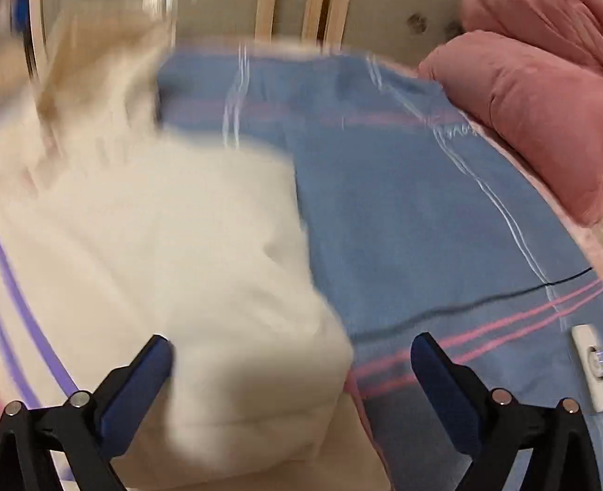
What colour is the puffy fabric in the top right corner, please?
Pinkish red
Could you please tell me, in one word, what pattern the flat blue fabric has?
Striped
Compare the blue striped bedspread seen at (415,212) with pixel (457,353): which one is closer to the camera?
pixel (457,353)
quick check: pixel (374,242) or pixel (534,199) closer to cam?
pixel (374,242)
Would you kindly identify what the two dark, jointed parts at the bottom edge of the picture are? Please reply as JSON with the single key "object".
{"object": "gripper fingers"}
